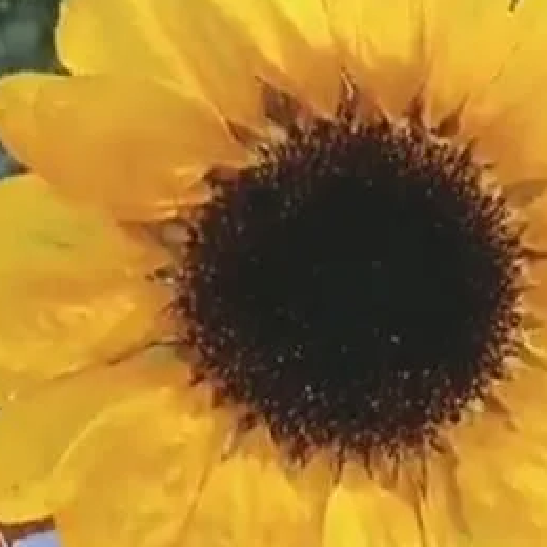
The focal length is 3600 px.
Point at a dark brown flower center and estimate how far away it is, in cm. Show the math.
Position in the image: (354, 289)
Edges: (194, 360), (510, 217)
Span in the image = √((510 - 194)² + (360 - 217)²) = 347 px
Physical span ≈ 5.7 cm
Depth = focal length × physical span / span in the image = 3600 × 5.7 / 347 = 59.1 cm
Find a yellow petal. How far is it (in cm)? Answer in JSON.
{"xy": [110, 139], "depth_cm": 58.9}
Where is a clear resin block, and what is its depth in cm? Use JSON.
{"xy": [341, 253], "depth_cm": 59.0}
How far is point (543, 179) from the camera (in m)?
0.595
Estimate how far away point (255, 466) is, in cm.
58.9
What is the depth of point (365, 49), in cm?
59.1
